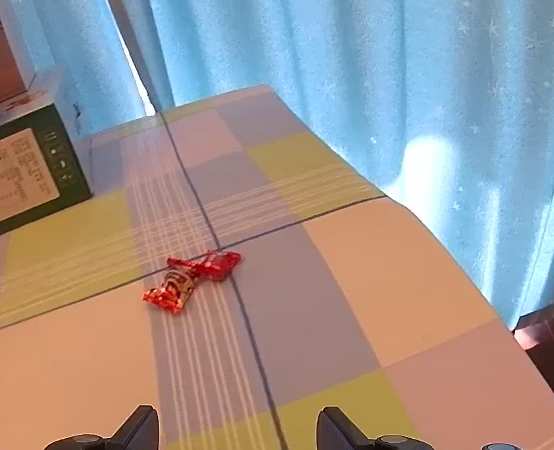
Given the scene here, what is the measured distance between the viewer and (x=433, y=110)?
2.853 ft

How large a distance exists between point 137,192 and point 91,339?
8.73 inches

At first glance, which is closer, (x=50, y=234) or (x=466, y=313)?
(x=466, y=313)

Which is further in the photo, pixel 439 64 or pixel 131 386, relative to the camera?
pixel 439 64

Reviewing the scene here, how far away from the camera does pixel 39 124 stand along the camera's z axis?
497mm

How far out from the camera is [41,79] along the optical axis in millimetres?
625

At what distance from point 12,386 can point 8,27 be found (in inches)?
18.63

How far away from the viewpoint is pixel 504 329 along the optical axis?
31.9cm

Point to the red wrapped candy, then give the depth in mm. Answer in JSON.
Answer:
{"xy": [186, 281], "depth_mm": 398}

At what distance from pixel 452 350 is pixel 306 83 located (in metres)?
0.623

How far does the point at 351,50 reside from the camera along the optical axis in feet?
2.602

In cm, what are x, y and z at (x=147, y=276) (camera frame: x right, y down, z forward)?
(-11.4, 4.4, 42.5)

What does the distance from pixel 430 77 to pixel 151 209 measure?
1.892 feet

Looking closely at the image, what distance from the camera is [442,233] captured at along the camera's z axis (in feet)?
3.322

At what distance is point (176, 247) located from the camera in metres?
0.450

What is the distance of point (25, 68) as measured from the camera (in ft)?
2.016

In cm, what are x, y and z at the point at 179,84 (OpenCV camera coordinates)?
(-16.4, -24.7, 82.5)

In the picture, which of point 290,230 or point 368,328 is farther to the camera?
point 290,230
